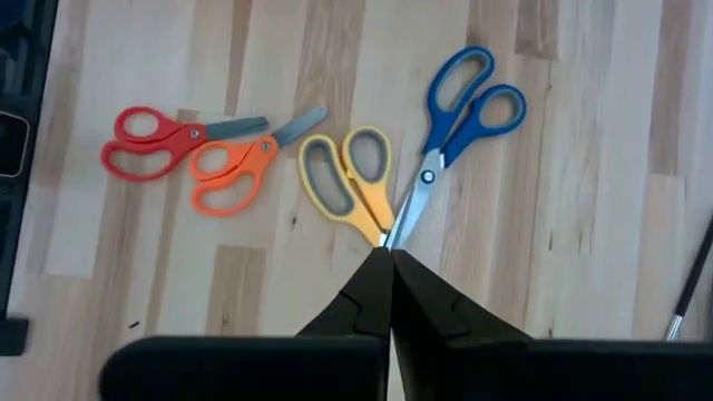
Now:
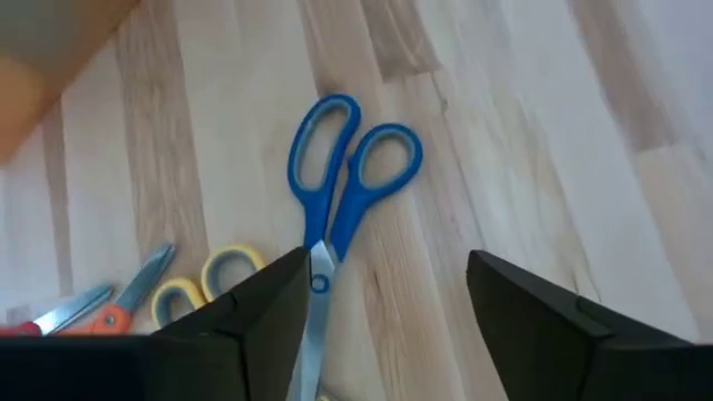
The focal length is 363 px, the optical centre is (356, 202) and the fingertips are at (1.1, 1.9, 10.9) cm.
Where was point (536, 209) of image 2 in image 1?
[577, 185]
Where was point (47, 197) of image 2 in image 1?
[229, 38]
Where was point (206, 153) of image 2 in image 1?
[369, 50]
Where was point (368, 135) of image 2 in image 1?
[494, 88]
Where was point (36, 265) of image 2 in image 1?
[208, 84]
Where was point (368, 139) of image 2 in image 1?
[493, 91]
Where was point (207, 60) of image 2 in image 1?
out of view
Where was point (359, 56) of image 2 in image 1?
[505, 25]
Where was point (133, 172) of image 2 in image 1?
[305, 41]
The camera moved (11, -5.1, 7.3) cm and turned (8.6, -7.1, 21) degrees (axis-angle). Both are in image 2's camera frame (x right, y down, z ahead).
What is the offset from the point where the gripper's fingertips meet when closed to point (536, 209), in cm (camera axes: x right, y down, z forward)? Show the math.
Match in image 1: (577, 185)
Lens distortion: small
Corrected for the turn = (577, 185) rotated by (-8.6, 7.1, -21) degrees = (627, 147)
Disparity in x = 627 - 536 = 91 px
Pixels from centre = 627 - 356 = 271 px
Depth = (focal length * move right - pixels from centre * move ahead) / disparity = (363 * 11 - 271 * 7.3) / 91 = (3993 - 1978.3) / 91 = 2014.7 / 91 = 22.1 cm
Right of the camera ~ 11.1 cm
Down from the camera ~ 0.5 cm
Offset = (right, down, depth) - fingertips = (11.1, 0.5, 22.1) - (1.1, 1.9, 10.9) = (10.0, -1.4, 11.2) cm
Between the fingers? no
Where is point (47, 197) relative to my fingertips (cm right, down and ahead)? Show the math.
Match in image 1: (229, 38)
Lens distortion: small
Corrected for the turn = (229, 38) rotated by (-8.6, 7.1, -21) degrees = (245, 147)
Disparity in x = 245 - 47 = 198 px
Pixels from centre = 245 - 356 = -111 px
Depth = (focal length * move right - pixels from centre * move ahead) / disparity = (363 * 11 - (-111) * 7.3) / 198 = (3993 - (-810.3)) / 198 = 4803.3 / 198 = 24.3 cm
Right of the camera ~ -21.0 cm
Down from the camera ~ -0.3 cm
Offset = (right, down, depth) - fingertips = (-21.0, -0.3, 24.3) - (1.1, 1.9, 10.9) = (-22.1, -2.2, 13.4) cm
Between the fingers? no
